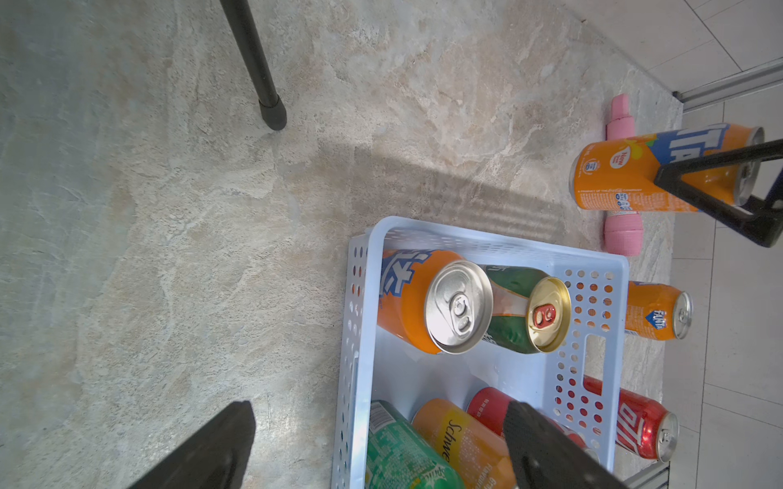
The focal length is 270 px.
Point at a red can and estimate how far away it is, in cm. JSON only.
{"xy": [648, 426], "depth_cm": 31.6}
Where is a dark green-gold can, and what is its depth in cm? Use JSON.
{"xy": [531, 299], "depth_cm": 19.7}
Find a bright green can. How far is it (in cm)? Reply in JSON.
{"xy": [403, 462], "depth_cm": 18.8}
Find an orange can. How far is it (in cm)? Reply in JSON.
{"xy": [659, 314], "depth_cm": 31.7}
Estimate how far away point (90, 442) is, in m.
0.178
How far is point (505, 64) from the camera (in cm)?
33.4
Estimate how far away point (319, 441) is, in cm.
24.6
